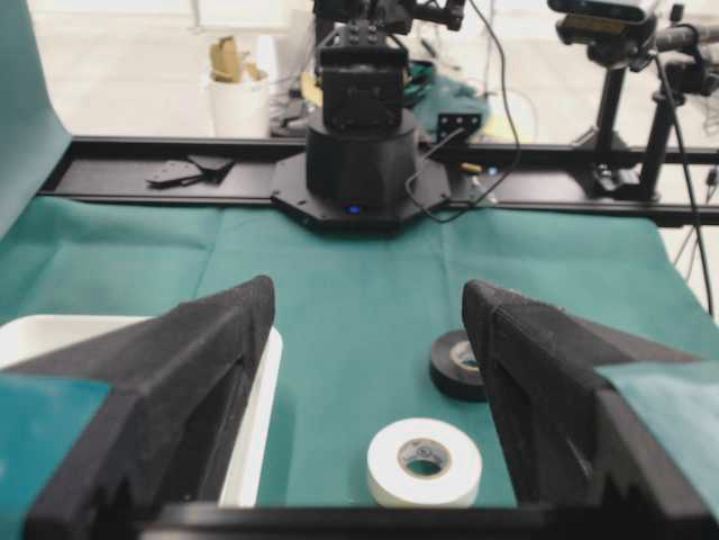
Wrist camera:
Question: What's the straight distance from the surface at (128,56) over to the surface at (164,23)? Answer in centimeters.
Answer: 45.1 centimeters

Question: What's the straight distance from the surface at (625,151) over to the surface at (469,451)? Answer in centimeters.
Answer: 79.6 centimeters

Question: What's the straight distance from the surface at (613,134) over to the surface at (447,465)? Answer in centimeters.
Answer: 80.0 centimeters

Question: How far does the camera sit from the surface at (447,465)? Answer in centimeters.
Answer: 8.8 centimeters

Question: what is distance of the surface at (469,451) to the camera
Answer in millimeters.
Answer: 88 millimeters

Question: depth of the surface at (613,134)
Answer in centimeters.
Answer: 81.3 centimeters

